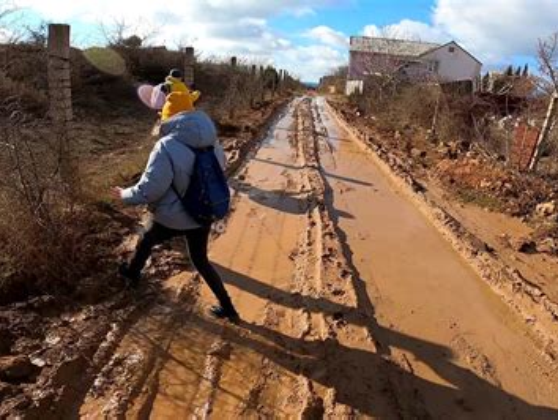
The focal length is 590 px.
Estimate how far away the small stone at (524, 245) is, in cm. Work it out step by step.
Edges: (512, 245), (536, 245)
True size ≈ 31.3 cm
Apparent size = 536 - 512 = 24 px
Distance from the camera = focal length · true size / apparent size = 590 · 31.3 / 24 = 769.5 cm
